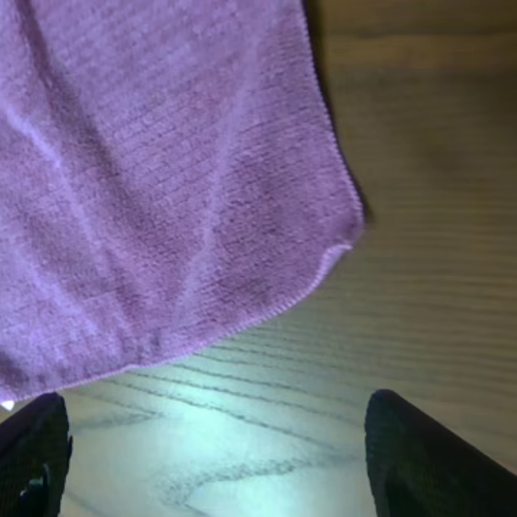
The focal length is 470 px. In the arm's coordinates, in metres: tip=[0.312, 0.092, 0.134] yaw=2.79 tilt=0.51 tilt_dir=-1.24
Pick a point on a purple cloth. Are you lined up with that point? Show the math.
Purple cloth: at (102, 134)
Spot straight below the gripper: (309, 315)
Offset right in the picture ≈ -0.116 m
Offset up in the picture ≈ 0.096 m
Picture right, in the arm's axes = (cos(yaw), sin(yaw)) = (cos(2.79), sin(2.79)) = (-0.939, 0.344)
Picture up, in the arm's axes = (-sin(yaw), cos(yaw)) = (-0.344, -0.939)
Move = offset right · picture right + offset up · picture up = -0.116 · (-0.939, 0.344) + 0.096 · (-0.344, -0.939) = (0.076, -0.130) m
Target = tip + move = (0.312, 0.092) + (0.076, -0.130) = (0.388, -0.038) m
Distance to move = √(0.076² + (-0.130)²) = 0.151 m
Lined up (within 0.02 m)? 0.151 ≥ 0.02, so no
